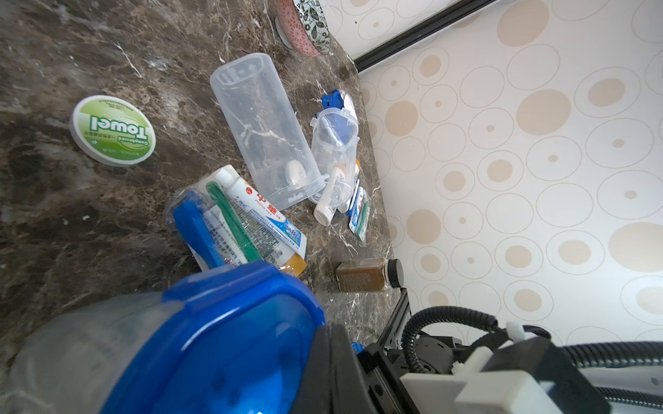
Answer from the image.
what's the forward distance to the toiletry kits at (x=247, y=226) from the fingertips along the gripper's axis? Estimated 11.2 cm.
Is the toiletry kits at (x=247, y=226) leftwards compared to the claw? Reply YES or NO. YES.
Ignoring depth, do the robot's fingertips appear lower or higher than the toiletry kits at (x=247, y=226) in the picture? The robot's fingertips are lower in the picture.
